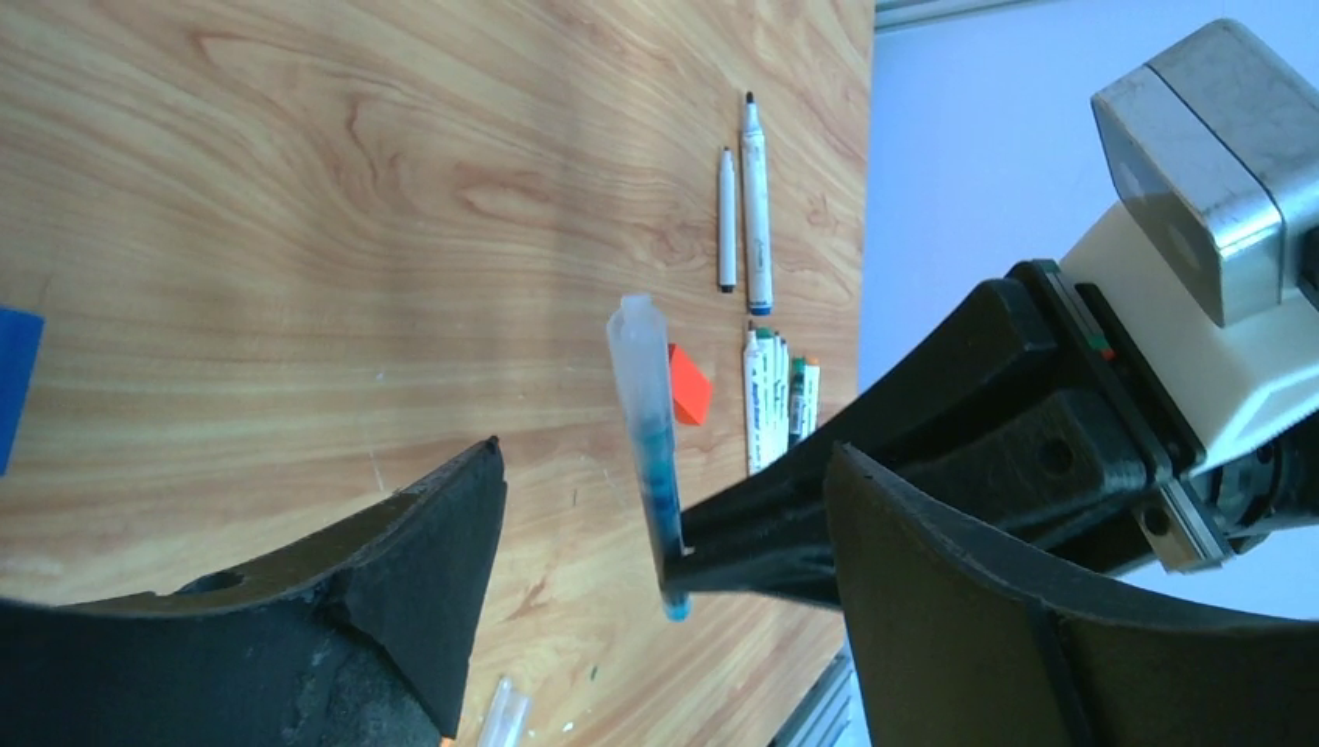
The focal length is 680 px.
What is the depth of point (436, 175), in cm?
21.9
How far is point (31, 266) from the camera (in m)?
0.133
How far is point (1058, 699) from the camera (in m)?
0.062
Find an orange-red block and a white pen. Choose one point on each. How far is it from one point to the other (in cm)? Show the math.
Orange-red block: pixel (694, 389), depth ≈ 35.9 cm
White pen: pixel (753, 136), depth ≈ 41.5 cm
Gap in the image plane ≈ 16.1 cm
Depth gap = 41.5 - 35.9 = 5.6 cm
Straight-line distance = sqrt(gap in the image plane^2 + depth gap^2) = sqrt(16.1^2 + 5.6^2) = 17.0 cm
